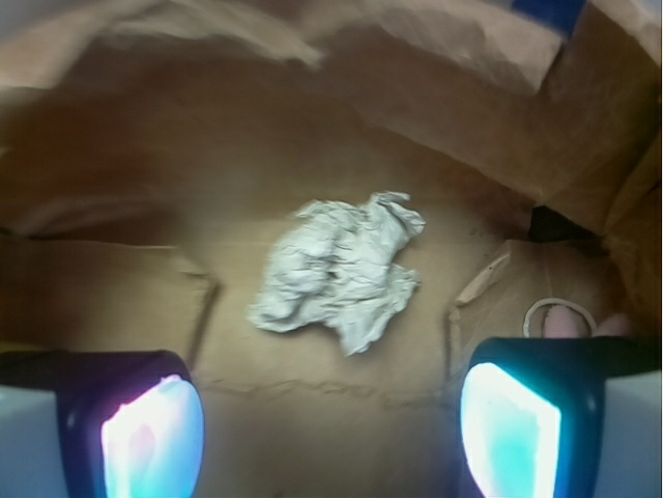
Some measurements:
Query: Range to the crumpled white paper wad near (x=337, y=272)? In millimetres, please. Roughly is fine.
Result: 115 mm.
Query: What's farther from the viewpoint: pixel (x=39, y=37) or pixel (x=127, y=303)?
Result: Pixel (x=127, y=303).
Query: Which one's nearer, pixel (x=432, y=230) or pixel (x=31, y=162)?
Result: Pixel (x=31, y=162).
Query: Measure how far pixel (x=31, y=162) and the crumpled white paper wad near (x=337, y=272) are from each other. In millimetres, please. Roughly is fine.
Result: 111 mm.
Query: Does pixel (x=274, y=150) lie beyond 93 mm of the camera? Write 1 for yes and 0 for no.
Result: 1
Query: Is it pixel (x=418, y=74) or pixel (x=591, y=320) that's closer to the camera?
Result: Pixel (x=418, y=74).
